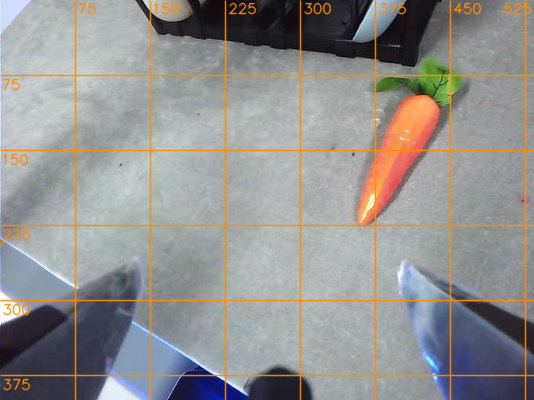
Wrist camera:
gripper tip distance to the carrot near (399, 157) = 26 cm.
